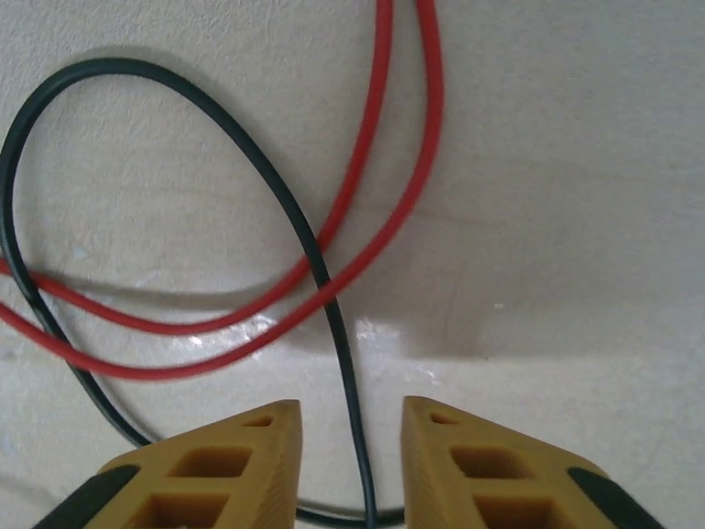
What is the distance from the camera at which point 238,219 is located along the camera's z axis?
9.9 centimetres

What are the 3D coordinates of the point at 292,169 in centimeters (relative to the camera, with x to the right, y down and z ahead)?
(-1.2, -2.0, 9.4)

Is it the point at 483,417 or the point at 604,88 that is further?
the point at 483,417

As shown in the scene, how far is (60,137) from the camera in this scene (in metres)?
0.10

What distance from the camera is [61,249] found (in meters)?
0.11

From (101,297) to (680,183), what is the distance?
5.32 inches

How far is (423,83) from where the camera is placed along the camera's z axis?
0.280ft

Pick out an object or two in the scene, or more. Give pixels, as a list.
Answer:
- black cable (336, 320)

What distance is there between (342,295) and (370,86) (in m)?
0.05

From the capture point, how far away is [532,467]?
64 millimetres

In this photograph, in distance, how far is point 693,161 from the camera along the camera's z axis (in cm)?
8.6

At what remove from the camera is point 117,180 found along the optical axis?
0.10 metres

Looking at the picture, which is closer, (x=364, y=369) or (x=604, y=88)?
(x=604, y=88)

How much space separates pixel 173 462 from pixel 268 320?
4.5 centimetres

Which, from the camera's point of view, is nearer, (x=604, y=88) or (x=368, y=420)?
(x=604, y=88)

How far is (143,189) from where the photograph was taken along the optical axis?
9.8cm

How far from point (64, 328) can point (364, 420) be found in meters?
0.08

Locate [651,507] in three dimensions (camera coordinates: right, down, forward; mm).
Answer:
(84, 68, 120)
